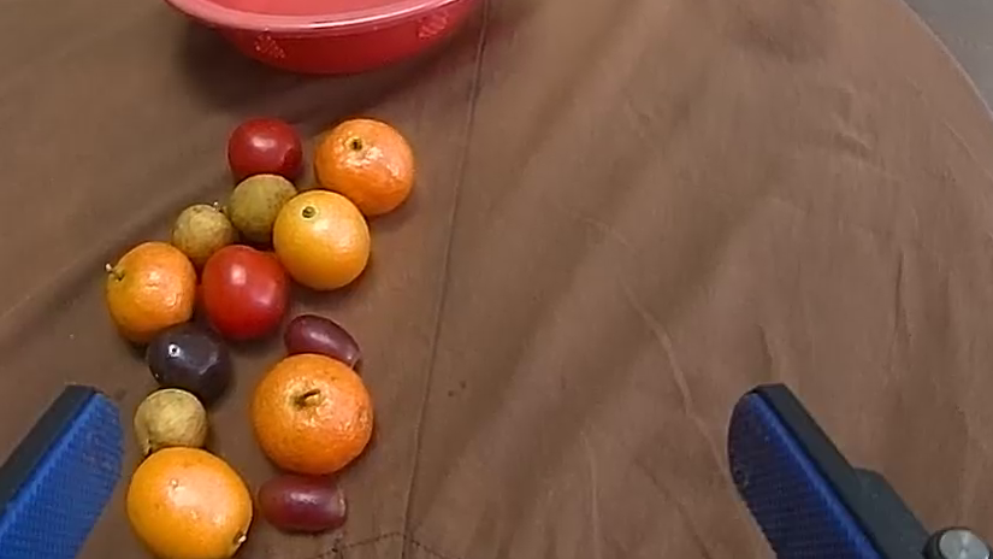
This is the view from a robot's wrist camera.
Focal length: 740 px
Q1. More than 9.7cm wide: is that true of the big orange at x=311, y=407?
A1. no

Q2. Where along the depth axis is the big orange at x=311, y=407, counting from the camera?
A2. approx. 21.7cm

